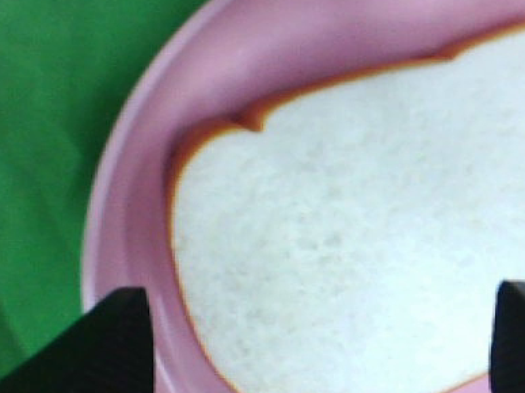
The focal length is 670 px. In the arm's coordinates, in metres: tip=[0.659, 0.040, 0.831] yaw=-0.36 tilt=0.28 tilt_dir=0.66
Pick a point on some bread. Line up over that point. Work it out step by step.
Bread: at (354, 216)
Spot straight below the gripper: (276, 231)
Offset right in the picture ≈ 0.023 m
Offset up in the picture ≈ 0.004 m
Picture right, in the arm's axes = (cos(yaw), sin(yaw)) = (cos(-0.36), sin(-0.36)) = (0.936, -0.352)
Picture up, in the arm's axes = (-sin(yaw), cos(yaw)) = (0.352, 0.936)
Move = offset right × picture right + offset up × picture up = 0.023 × (0.936, -0.352) + 0.004 × (0.352, 0.936) = (0.023, -0.004) m
Target = tip + move = (0.659, 0.040) + (0.023, -0.004) = (0.682, 0.036) m
Length of the move = √(0.023² + (-0.004)²) = 0.023 m
Lined up to begin with (within 0.02 m)? 0.023 ≥ 0.02, so no
